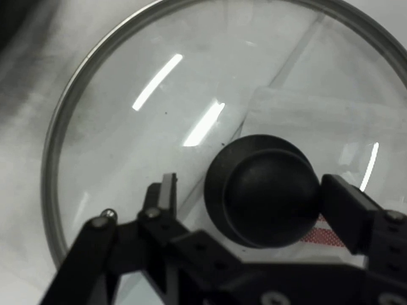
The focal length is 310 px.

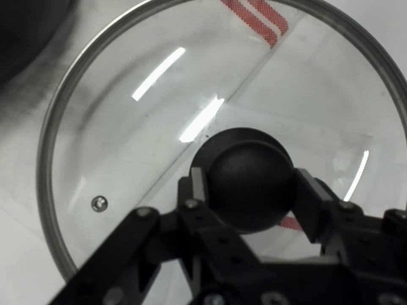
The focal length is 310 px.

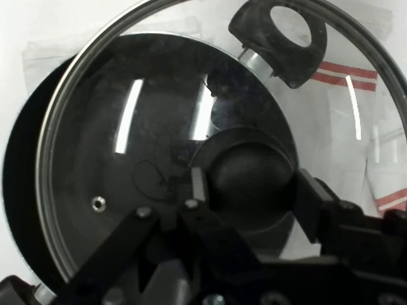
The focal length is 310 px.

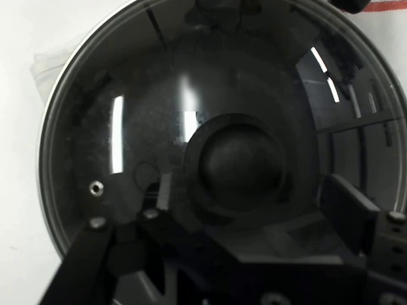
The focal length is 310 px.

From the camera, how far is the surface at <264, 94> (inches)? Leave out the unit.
11.3
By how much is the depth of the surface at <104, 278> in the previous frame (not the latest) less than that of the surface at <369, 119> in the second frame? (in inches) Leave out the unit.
7.9
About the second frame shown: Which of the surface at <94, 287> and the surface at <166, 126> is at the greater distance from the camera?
surface at <166, 126>
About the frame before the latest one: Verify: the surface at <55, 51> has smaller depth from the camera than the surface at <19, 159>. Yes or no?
No.
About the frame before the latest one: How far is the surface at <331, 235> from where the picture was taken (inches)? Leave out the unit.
4.4
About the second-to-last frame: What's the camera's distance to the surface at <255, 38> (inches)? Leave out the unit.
10.2
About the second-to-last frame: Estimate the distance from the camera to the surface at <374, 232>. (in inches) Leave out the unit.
4.1
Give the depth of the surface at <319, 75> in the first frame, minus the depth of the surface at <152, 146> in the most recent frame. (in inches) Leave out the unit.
-3.0
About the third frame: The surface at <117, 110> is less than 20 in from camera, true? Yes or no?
Yes.
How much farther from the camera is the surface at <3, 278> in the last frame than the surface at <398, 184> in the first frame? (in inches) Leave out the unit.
3.4
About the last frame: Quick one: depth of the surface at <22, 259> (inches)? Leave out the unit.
11.9
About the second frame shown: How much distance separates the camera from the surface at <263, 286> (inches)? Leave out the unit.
3.1
